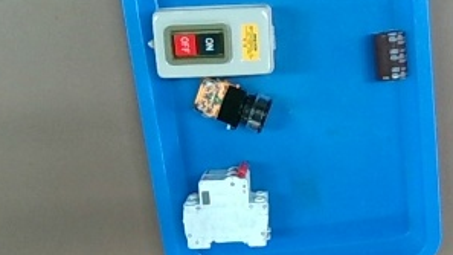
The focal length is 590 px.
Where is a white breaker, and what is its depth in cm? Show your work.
Pixel: (228, 219)
Opposite edges: (184, 208), (269, 204)
Size in pixels = √((269 - 184)² + (208 - 204)²) = 85 px
True size ≈ 7.9 cm
Distance = focal length × true size / size in pixels = 590 × 7.9 / 85 = 54.8 cm
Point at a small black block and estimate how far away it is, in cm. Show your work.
Pixel: (391, 55)
Opposite edges: (389, 31), (392, 79)
Size in pixels = √((392 - 389)² + (79 - 31)²) = 48 px
True size ≈ 4.3 cm
Distance = focal length × true size / size in pixels = 590 × 4.3 / 48 = 52.9 cm
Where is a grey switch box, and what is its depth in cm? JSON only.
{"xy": [217, 43], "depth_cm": 49.3}
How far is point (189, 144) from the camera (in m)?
0.57
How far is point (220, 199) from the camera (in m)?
0.54
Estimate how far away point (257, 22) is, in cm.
49.2
